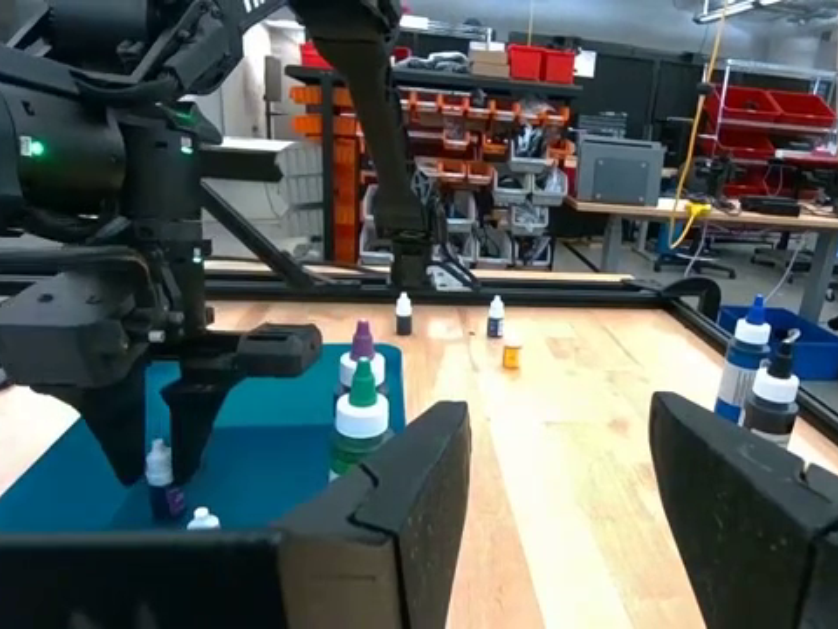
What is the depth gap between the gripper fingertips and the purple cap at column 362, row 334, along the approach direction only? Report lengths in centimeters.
22.2

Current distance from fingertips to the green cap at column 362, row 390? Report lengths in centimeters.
20.7

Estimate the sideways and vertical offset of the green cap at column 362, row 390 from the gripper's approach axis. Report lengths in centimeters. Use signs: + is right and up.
-8.6, -8.4

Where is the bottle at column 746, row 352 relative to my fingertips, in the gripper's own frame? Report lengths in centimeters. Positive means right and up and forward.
+19.6, -14.3, +34.8

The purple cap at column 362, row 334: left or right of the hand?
left

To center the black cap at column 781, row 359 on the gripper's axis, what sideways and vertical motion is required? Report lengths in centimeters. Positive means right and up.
+17.6, -10.5

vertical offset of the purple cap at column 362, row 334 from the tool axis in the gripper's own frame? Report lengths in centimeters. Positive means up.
-7.5

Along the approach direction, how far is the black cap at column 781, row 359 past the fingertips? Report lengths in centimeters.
25.3

